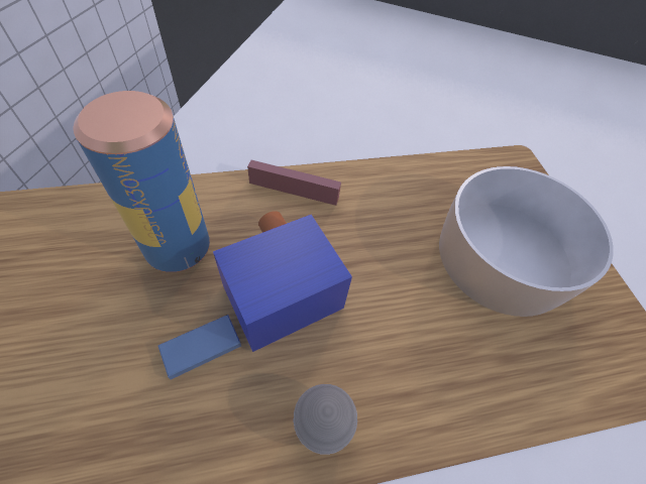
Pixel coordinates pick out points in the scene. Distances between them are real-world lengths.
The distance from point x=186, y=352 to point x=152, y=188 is 11.5 cm.
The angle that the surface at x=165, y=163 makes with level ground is 90 degrees.
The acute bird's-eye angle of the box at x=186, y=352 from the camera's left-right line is 29 degrees.
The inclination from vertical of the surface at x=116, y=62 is 0 degrees.
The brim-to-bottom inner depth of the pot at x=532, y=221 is 4.5 cm.
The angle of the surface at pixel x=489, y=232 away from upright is 90 degrees.
